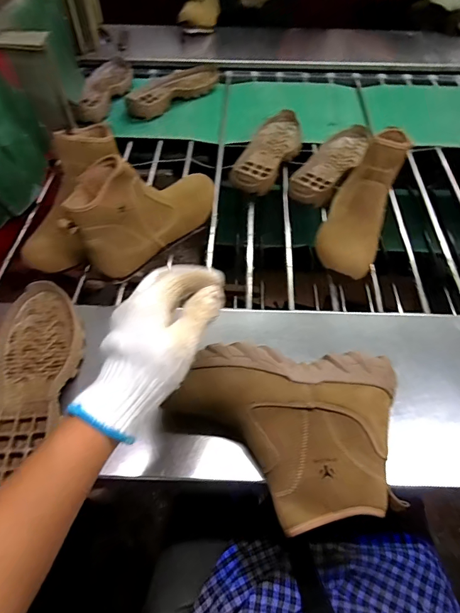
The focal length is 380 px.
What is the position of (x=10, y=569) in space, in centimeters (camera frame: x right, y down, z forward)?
(-15.0, 18.0, 26.4)

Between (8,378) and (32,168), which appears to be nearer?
(8,378)

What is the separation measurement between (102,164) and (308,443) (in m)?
0.476

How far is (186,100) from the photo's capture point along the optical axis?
3.183 ft

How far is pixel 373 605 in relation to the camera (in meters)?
0.483

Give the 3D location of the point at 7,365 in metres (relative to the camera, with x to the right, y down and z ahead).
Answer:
(-0.291, 0.077, 0.502)

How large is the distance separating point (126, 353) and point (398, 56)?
53.05 inches

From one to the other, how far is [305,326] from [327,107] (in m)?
0.657

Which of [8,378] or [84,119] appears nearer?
[8,378]

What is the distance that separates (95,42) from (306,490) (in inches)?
47.63

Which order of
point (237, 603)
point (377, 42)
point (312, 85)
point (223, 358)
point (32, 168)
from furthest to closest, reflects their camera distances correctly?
point (377, 42) → point (312, 85) → point (32, 168) → point (237, 603) → point (223, 358)

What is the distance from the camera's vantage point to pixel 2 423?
0.446m

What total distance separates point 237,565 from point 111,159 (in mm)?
587

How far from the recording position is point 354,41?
4.101ft

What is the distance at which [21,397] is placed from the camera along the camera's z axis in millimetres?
468

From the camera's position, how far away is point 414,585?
495mm

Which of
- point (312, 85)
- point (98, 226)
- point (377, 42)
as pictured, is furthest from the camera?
point (377, 42)

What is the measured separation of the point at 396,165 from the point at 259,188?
25.1cm

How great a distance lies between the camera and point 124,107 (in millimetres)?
930

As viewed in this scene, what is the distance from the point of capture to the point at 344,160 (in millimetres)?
839

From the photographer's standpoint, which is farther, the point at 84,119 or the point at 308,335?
the point at 84,119

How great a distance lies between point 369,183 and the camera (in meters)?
0.612

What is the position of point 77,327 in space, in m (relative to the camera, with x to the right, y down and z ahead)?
(-0.209, 0.029, 0.527)
